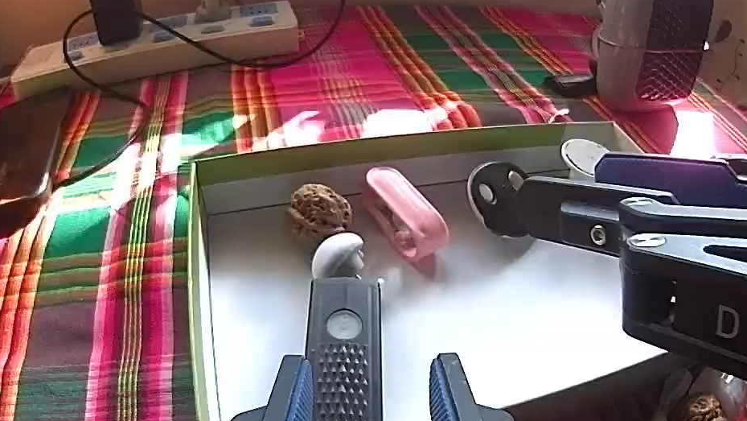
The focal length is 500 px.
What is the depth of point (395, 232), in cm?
23.2
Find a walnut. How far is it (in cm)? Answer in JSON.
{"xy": [318, 212], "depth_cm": 21.4}
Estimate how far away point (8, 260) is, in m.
0.217
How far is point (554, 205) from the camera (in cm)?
13.4
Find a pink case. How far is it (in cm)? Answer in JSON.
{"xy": [407, 212], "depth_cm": 22.1}
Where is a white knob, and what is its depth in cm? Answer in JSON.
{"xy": [337, 256], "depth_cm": 20.1}
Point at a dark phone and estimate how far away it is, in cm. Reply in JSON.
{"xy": [11, 167], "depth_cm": 25.6}
